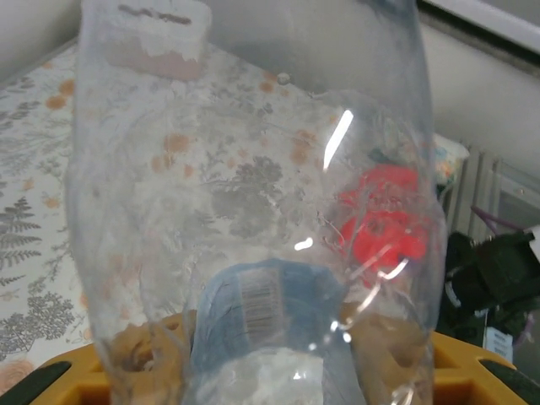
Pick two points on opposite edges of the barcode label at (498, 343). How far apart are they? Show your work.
Actual size ~ 4.2 cm
Edges: (484, 337), (512, 349)
Apparent size = sqrt((512 - 484)**2 + (349 - 337)**2) = 30 px
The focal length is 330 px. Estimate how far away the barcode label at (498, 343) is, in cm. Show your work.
Distance from the camera = focal length * actual size / apparent size = 330 * 4.2 / 30 = 46.2 cm
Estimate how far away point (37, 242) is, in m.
0.411
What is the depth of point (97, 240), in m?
0.288
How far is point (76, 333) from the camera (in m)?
0.370
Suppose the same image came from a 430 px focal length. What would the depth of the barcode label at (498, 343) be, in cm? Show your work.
Distance from the camera = focal length * actual size / apparent size = 430 * 4.2 / 30 = 60.2 cm
